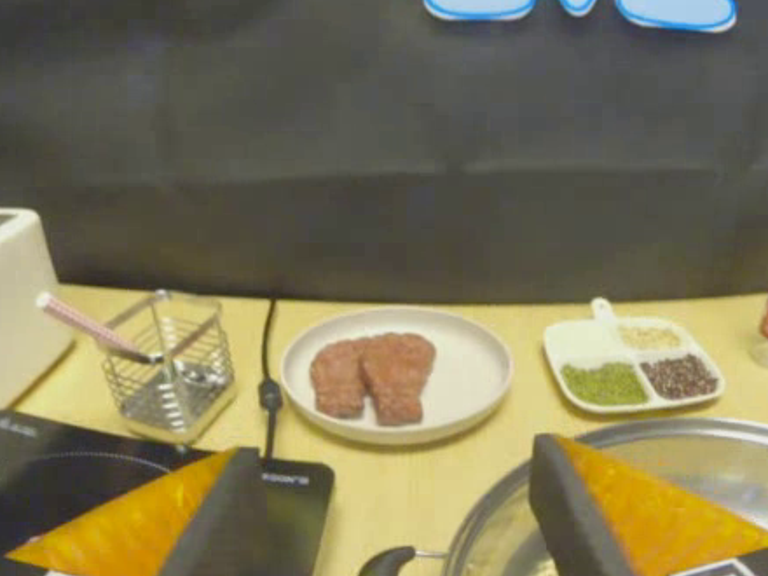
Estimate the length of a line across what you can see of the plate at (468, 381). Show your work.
Physical span: about 21.2 cm
Edge pixels: (280, 376), (512, 376)
Apparent span = 512 - 280 = 232 px
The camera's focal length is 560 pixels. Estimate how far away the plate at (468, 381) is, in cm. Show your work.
Distance from the camera = focal length * physical span / apparent span = 560 * 21.2 / 232 = 51.2 cm
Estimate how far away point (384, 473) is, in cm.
37.7
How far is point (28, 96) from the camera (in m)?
0.598
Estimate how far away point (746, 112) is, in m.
0.552
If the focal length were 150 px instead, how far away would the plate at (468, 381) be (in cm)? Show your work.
Distance from the camera = focal length * physical span / apparent span = 150 * 21.2 / 232 = 13.7 cm
